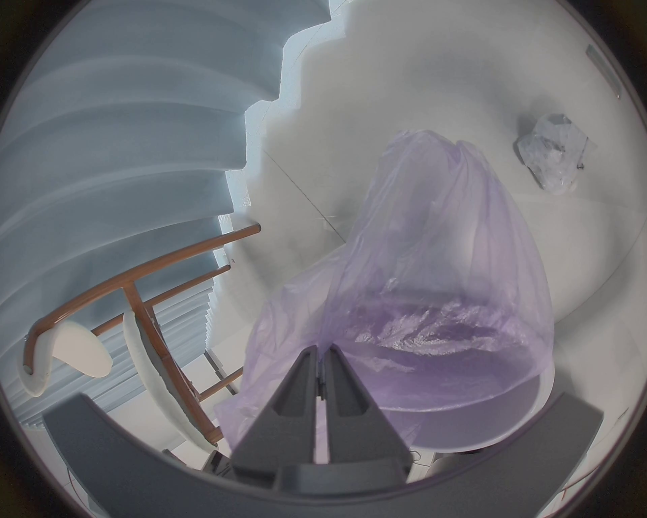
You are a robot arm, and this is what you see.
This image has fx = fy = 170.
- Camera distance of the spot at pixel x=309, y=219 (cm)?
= 39
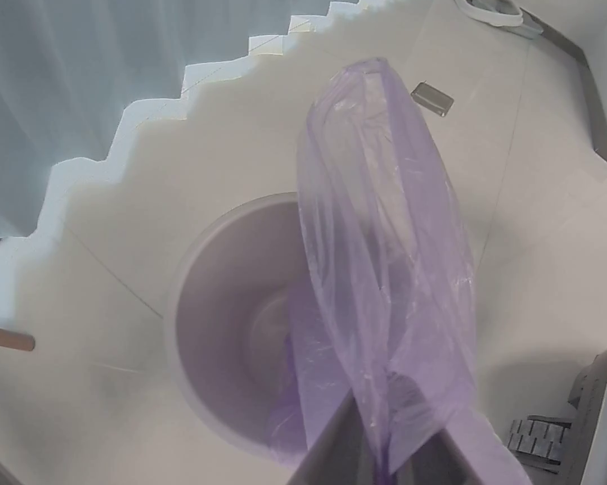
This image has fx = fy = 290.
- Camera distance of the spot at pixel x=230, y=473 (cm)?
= 36
